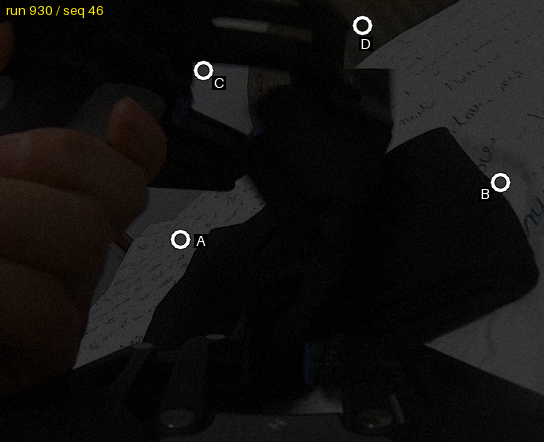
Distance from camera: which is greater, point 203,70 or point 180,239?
point 203,70
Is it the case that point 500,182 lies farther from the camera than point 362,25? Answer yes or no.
no
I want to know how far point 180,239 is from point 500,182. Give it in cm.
roughly 56.0 centimeters
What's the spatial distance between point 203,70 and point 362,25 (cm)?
roughly 54.4 centimeters
